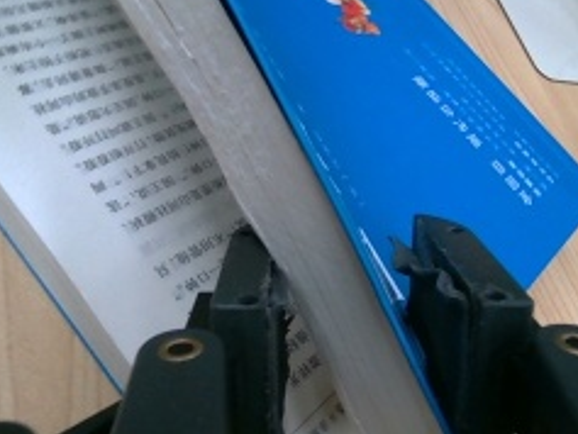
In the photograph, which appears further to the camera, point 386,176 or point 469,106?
point 469,106

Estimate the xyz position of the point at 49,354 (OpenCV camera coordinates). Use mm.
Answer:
(-56, 32, 124)

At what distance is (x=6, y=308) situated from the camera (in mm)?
126

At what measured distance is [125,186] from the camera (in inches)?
4.84

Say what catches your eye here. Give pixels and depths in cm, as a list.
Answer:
- printed page [67,113]: 14.1 cm

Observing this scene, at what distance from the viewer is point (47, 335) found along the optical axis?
126 millimetres

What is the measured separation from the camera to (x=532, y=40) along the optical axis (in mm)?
284

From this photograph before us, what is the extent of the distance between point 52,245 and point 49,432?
0.138ft

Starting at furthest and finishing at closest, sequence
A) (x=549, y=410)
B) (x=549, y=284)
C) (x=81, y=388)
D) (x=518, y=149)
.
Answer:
(x=549, y=284) > (x=518, y=149) > (x=81, y=388) > (x=549, y=410)

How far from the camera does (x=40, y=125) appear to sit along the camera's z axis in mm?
137

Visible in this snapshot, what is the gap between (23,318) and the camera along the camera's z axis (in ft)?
0.414

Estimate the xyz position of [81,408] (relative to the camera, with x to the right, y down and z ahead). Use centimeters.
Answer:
(-4.7, 4.4, 12.1)

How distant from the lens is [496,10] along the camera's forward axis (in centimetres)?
28.6

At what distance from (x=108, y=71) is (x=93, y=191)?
0.036 metres

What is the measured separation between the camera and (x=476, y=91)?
0.619ft

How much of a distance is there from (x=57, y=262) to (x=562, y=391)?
10.8cm
